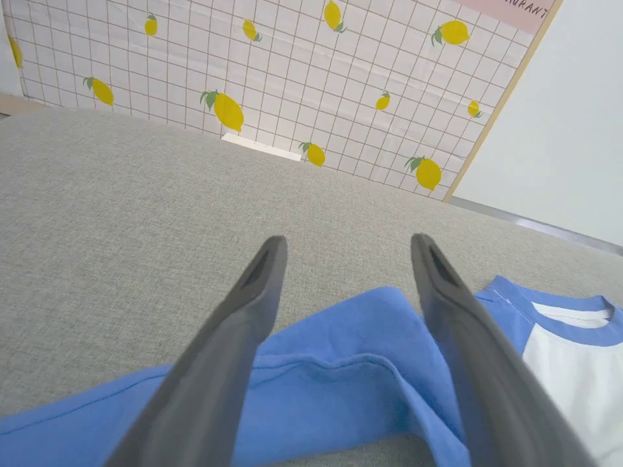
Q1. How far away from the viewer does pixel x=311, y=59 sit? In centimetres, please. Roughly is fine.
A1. approx. 76 centimetres

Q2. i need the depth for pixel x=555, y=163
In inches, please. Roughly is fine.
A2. approx. 40 inches

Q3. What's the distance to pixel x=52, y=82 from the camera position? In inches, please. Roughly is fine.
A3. approx. 35 inches

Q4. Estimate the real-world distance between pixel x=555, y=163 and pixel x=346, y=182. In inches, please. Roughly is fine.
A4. approx. 40 inches

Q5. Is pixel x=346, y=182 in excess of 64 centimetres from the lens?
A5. no

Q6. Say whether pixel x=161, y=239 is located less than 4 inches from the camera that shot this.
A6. no

